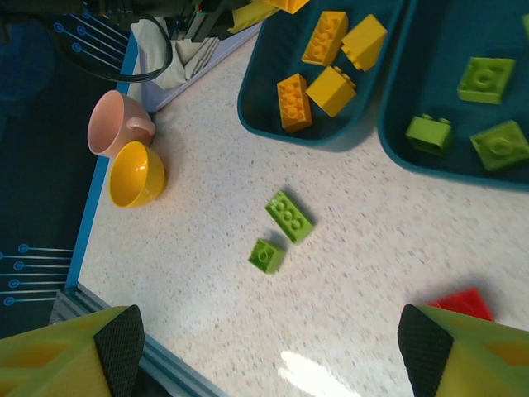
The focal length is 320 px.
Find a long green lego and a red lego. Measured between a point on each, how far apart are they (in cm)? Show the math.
Long green lego: at (293, 222), depth ≈ 37.8 cm
Red lego: at (467, 302), depth ≈ 25.8 cm
Offset across the image ≈ 14.2 cm
Depth offset = 37.8 - 25.8 = 12.0 cm
Straight-line distance = √(offset across the image² + depth offset²) = √(14.2² + 12.0²) = 18.6 cm
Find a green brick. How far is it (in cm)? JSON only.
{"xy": [502, 146], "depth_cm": 26.1}
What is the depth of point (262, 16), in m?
0.25
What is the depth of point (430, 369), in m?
0.08
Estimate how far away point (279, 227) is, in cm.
40.1
